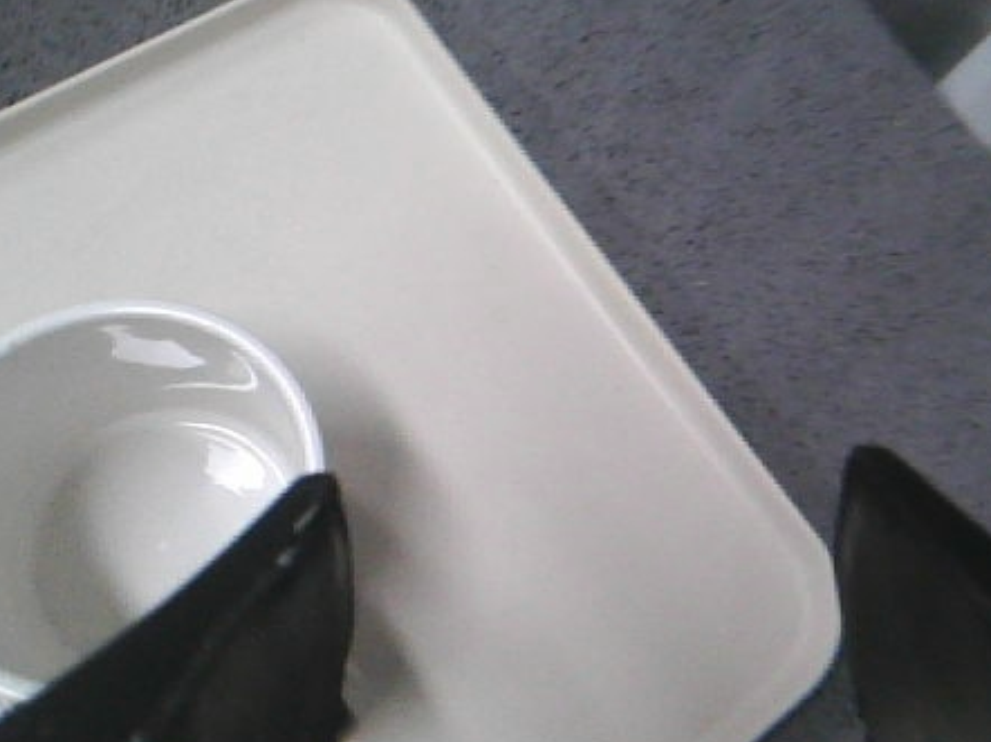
- distance, fingertips to the glossy white mug near x=95, y=453 (centimeters): 26.1
